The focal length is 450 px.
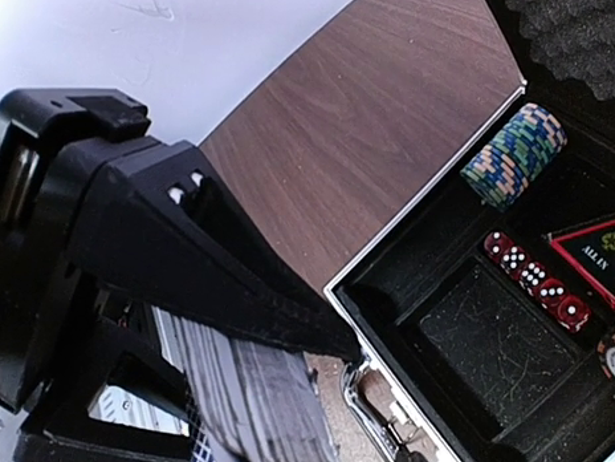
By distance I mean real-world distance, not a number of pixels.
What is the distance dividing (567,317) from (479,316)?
0.059 metres

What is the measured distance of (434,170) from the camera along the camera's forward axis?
341 mm

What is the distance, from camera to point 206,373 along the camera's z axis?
0.085 meters

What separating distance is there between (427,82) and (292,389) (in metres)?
0.357

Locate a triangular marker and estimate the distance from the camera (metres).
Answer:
[595, 251], 0.232 metres

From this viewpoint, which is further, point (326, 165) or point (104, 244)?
point (326, 165)

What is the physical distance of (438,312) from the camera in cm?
28.1

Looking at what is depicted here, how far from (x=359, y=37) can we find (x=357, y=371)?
0.368 meters

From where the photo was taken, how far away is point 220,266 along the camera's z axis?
3.63 inches

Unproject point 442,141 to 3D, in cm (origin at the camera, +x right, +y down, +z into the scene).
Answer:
(10.9, -7.2, 34.9)

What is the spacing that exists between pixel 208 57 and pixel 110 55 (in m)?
0.132

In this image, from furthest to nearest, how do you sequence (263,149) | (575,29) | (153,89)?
(153,89)
(263,149)
(575,29)

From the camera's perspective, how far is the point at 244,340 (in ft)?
0.332

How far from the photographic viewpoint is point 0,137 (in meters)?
0.075

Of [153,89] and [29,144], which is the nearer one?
[29,144]

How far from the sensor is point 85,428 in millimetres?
106

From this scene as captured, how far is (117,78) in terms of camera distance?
1.770 feet

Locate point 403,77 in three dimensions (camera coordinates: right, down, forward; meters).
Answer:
(0.092, -0.147, 0.408)
